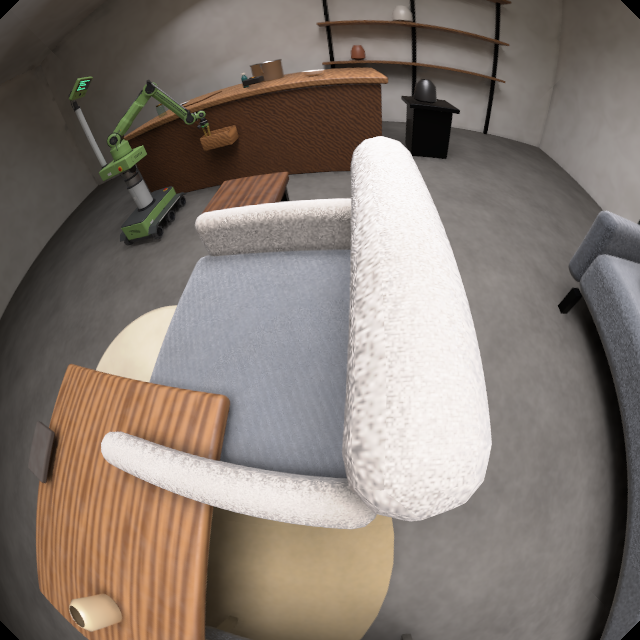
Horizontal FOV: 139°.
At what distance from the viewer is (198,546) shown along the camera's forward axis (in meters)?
0.426

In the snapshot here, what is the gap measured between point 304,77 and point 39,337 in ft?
11.522

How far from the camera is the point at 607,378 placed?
0.854 metres

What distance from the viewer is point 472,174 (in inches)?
79.54

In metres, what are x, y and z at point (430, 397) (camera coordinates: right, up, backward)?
(0.098, -0.069, -0.214)

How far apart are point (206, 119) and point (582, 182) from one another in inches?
180.24

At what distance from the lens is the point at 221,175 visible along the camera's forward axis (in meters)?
2.214

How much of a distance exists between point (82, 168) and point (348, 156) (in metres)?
5.863

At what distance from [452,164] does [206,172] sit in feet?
8.144

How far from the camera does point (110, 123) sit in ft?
9.194

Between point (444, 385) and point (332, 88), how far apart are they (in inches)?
87.66

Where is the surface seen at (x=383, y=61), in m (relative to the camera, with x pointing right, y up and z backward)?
(0.793, 3.229, -2.109)

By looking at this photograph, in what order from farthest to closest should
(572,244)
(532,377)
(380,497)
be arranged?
(572,244), (532,377), (380,497)

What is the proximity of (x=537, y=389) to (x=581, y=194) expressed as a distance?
121.71 inches

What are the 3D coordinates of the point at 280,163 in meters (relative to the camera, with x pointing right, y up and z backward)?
(-0.360, 1.427, -2.106)

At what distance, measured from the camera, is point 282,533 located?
777 millimetres

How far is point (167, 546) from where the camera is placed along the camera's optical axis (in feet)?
1.370

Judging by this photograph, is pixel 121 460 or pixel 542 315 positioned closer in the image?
pixel 121 460

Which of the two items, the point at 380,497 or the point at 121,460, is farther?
the point at 121,460

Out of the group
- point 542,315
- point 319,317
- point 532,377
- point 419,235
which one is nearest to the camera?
point 419,235

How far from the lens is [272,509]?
15.05 inches

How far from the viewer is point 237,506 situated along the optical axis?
391 millimetres

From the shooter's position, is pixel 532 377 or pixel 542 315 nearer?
pixel 532 377
